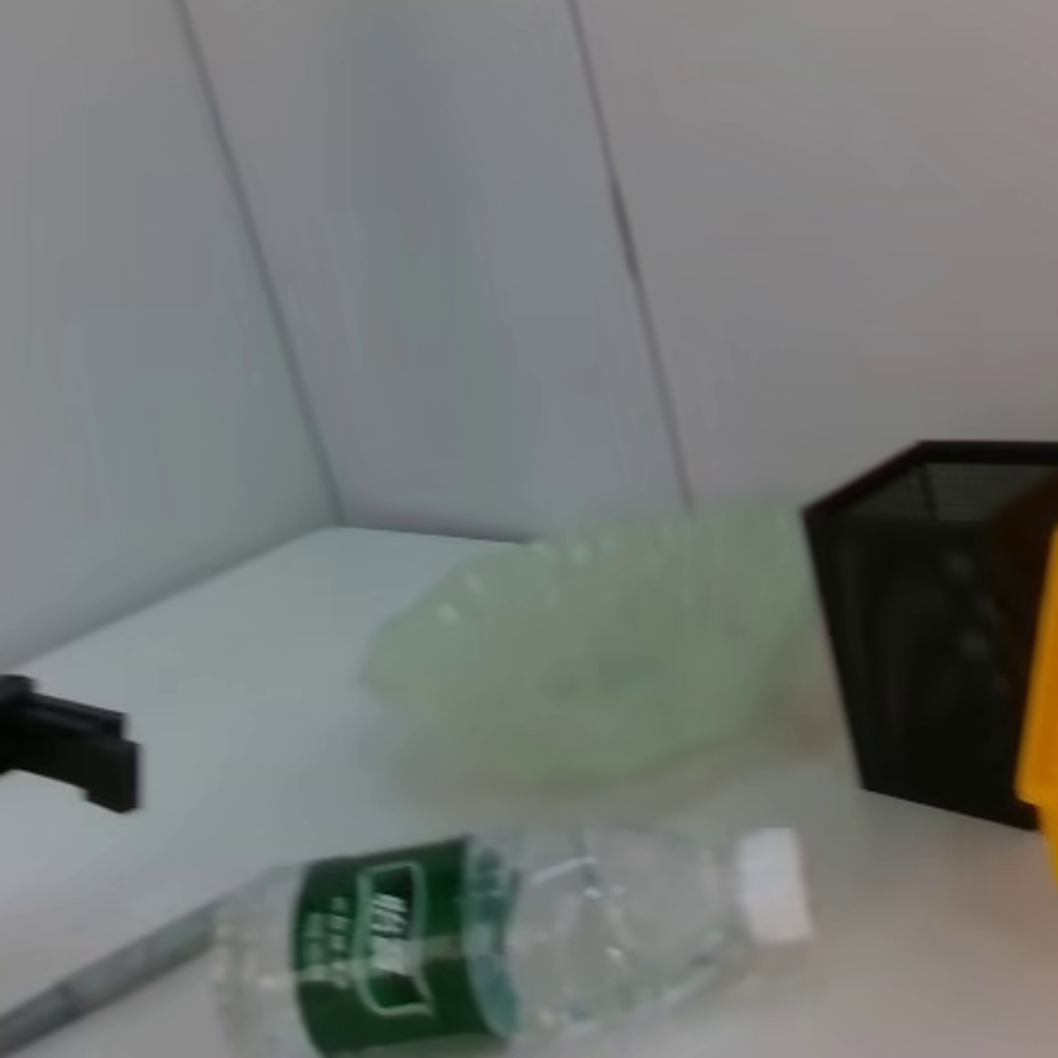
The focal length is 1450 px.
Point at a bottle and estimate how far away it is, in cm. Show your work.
Pixel: (526, 939)
Opposite edges: (216, 967), (809, 918)
Size in the image = sqrt((809 - 216)**2 + (967 - 918)**2) = 595 px
Real size ~ 17.5 cm
Depth = focal length * real size / size in the image = 1450 * 17.5 / 595 = 42.6 cm
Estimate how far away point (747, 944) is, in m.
0.432
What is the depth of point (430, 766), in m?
0.642
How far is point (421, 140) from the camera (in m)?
0.858
